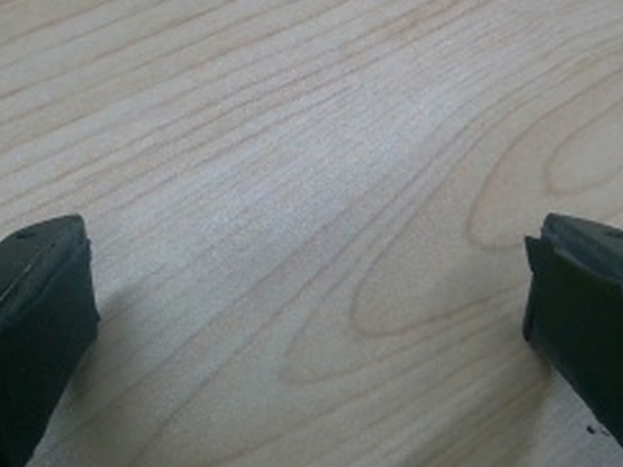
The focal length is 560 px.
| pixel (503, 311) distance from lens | 10.5 centimeters |
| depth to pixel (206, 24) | 13.2 centimeters |
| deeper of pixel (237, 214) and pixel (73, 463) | Pixel (237, 214) |
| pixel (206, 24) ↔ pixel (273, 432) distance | 9.4 centimeters |
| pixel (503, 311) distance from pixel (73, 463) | 8.0 centimeters |
